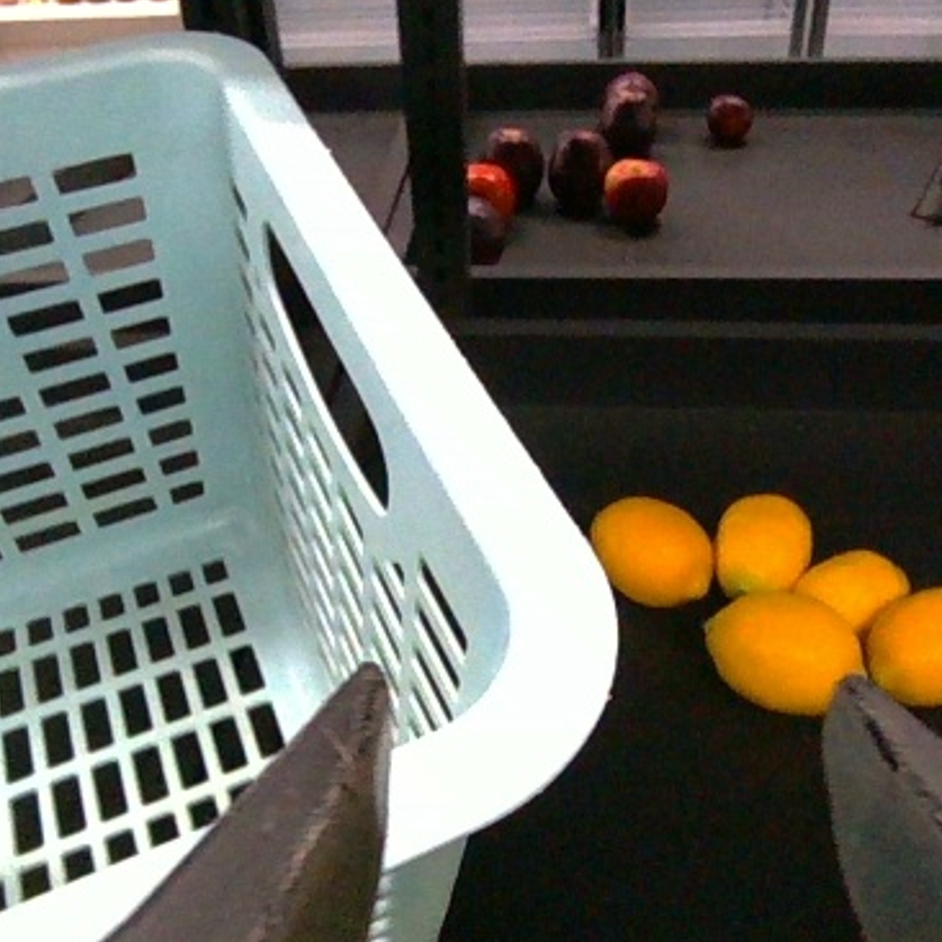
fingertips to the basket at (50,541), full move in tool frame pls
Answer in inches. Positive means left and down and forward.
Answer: [+7.6, +6.0, +10.1]
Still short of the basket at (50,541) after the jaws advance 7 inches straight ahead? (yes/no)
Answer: yes
